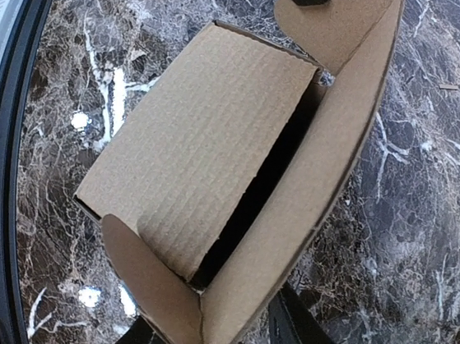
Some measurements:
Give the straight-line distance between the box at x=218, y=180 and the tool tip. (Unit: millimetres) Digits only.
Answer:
41
